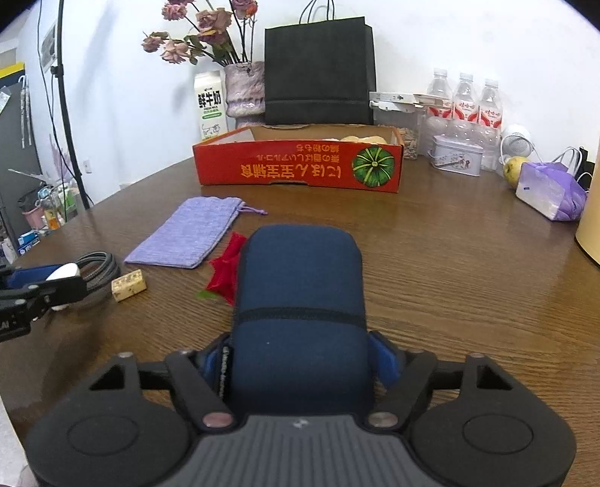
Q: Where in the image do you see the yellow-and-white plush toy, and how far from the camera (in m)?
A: not in the image
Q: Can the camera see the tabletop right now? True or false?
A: true
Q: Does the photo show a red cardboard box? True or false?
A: true
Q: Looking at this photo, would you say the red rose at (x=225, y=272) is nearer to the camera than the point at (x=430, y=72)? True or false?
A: true
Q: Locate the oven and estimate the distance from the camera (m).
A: no oven visible
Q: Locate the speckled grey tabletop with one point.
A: not in view
